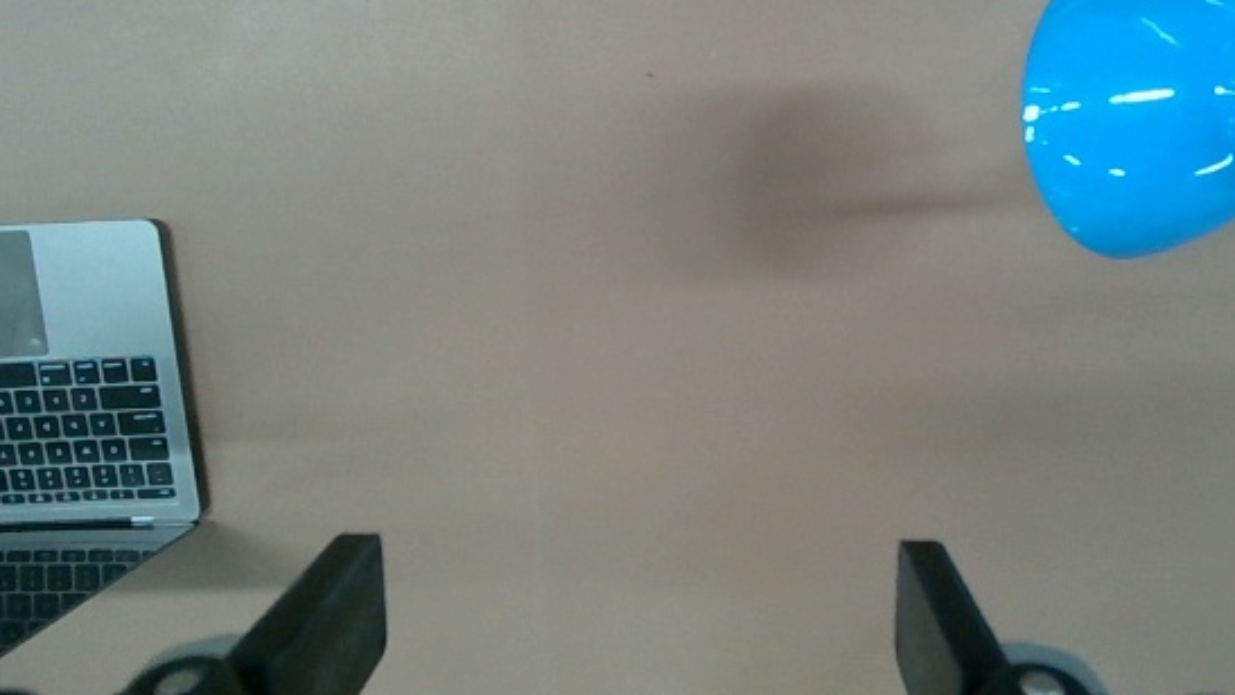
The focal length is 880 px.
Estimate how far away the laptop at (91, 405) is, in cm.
54.9
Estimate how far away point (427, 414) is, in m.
0.593
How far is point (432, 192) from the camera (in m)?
0.571
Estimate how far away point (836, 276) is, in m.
0.578
